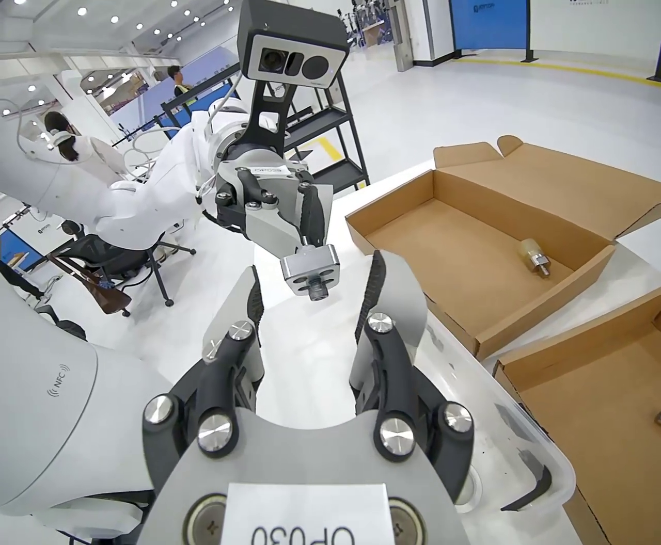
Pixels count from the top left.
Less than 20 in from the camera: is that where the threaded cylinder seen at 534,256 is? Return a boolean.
True
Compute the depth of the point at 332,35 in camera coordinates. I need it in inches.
~5.9 in.
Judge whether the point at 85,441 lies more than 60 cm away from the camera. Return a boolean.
False
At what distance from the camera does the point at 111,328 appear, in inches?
~81.2 in.
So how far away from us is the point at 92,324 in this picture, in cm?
~223.9 cm.
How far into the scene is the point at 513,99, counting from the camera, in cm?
~203.0 cm.
